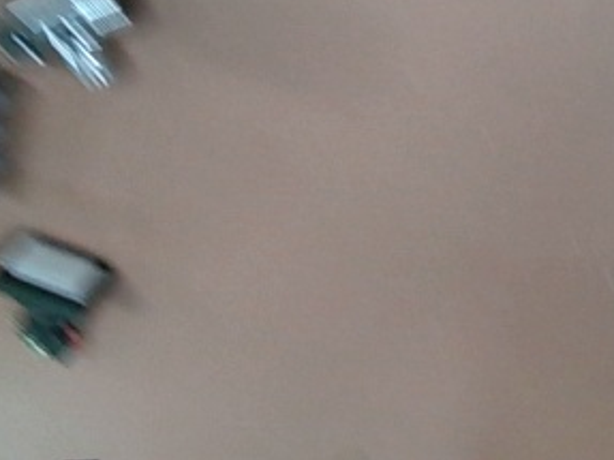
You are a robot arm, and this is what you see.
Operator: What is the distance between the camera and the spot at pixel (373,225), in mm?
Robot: 382mm
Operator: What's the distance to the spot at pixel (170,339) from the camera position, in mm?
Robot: 443mm
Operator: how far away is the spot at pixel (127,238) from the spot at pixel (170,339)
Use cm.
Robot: 6.0cm
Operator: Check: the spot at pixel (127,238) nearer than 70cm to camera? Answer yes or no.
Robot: Yes
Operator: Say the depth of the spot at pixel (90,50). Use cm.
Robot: 36.2cm
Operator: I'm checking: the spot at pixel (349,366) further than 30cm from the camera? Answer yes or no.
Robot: Yes
